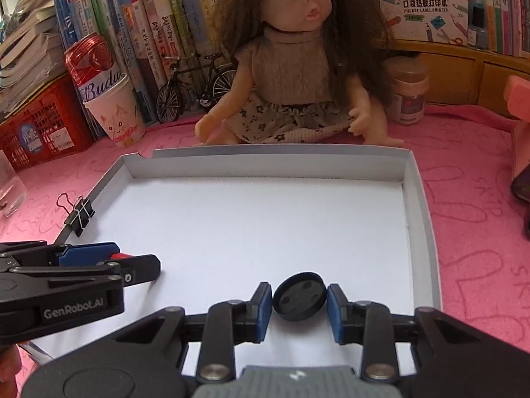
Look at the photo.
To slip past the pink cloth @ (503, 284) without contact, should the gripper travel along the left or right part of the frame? Left
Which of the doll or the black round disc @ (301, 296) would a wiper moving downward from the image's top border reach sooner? The doll
